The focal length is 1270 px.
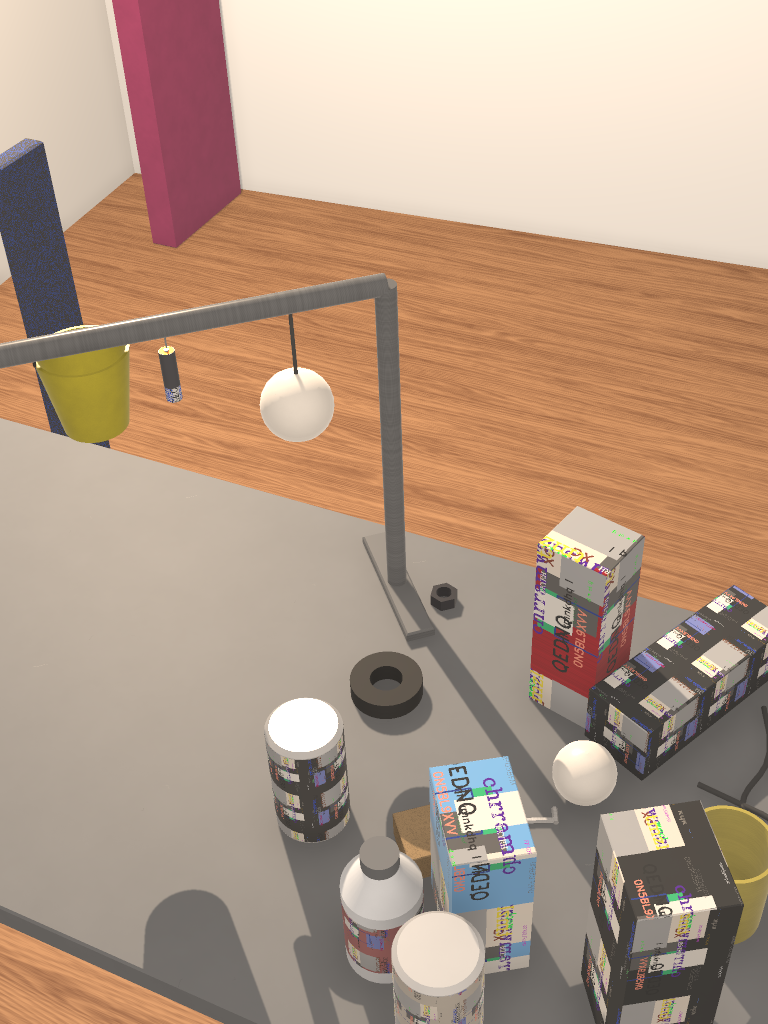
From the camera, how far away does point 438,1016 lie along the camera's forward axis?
2.907ft

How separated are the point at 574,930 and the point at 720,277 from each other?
281.0 cm

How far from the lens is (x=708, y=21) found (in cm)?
321.6

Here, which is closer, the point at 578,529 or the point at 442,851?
the point at 442,851

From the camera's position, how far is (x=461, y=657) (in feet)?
4.163

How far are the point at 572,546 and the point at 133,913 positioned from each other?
1.581 feet

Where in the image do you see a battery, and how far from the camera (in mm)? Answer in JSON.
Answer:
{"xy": [170, 374], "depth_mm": 1093}

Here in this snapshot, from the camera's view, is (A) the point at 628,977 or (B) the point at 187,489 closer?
(A) the point at 628,977

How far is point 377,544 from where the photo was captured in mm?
1385

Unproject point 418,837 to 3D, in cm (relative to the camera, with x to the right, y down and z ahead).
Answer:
(2.9, 27.5, 107.1)

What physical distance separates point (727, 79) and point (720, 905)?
290.9cm

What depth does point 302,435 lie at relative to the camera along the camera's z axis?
1.146m

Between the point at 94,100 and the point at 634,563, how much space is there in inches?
128.65

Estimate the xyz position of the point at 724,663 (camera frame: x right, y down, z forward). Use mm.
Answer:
(312, 139, 1162)

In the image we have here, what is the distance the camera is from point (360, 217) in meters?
3.891

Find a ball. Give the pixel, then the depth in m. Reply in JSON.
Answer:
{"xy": [297, 405], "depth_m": 1.129}

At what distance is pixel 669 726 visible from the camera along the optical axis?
112.4 centimetres

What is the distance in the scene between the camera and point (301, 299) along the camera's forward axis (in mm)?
1086
